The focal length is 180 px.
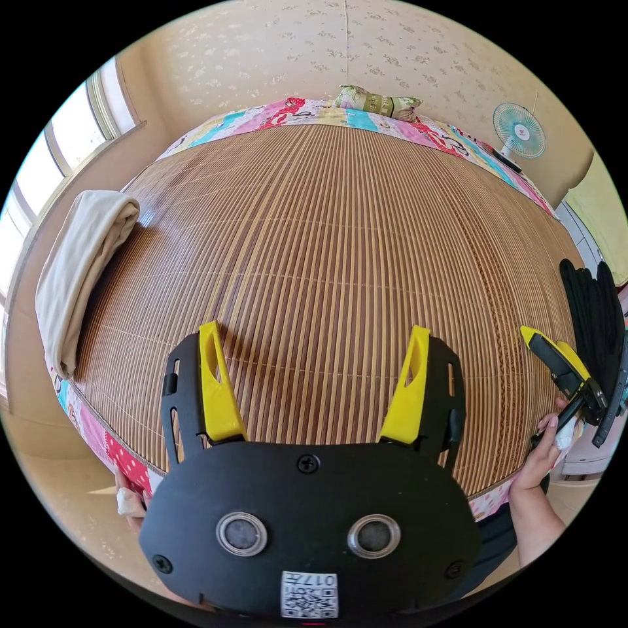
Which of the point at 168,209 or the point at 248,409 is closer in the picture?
the point at 248,409

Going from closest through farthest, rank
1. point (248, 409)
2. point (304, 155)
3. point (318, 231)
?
point (248, 409), point (318, 231), point (304, 155)

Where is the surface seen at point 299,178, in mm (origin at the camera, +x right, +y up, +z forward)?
(-25, 219, 236)

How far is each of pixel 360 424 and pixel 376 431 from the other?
1.3 cm

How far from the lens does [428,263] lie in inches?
6.63

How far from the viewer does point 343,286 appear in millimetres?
161

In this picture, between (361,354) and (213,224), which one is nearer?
(361,354)

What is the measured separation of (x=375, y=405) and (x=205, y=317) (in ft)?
0.539

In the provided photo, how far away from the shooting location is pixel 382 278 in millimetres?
162

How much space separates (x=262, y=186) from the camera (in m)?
0.232

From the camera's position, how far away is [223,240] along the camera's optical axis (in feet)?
0.632

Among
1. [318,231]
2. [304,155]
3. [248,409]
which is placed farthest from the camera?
[304,155]

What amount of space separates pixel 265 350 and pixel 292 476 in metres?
0.107

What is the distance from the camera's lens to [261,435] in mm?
118

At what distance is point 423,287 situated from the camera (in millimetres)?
157

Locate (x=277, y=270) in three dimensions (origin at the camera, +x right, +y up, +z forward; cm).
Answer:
(-3.7, 4.9, 17.2)

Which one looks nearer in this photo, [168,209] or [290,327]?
[290,327]

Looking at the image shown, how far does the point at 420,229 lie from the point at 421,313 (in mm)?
116

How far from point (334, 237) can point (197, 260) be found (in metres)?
0.158

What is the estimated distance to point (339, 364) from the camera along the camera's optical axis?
136 mm

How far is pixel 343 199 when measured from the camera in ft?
0.692

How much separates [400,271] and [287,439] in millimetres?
174

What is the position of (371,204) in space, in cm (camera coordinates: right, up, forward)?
(7.1, 15.0, 20.6)
